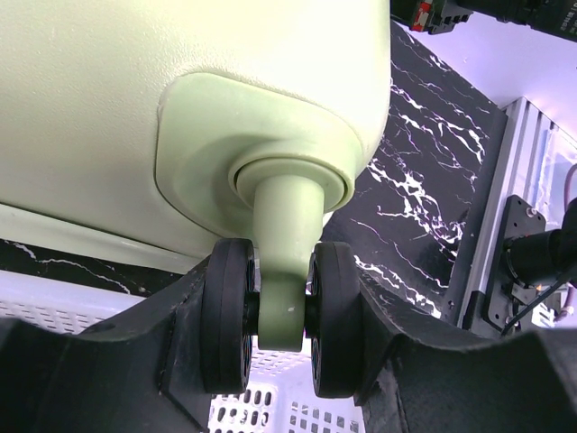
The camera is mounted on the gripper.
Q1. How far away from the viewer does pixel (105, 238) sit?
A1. about 7.0 inches

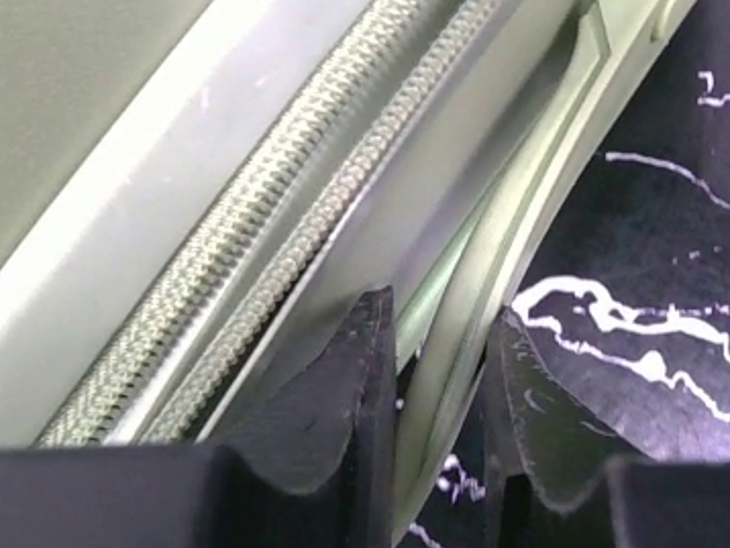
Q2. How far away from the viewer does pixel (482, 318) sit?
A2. about 5.4 inches

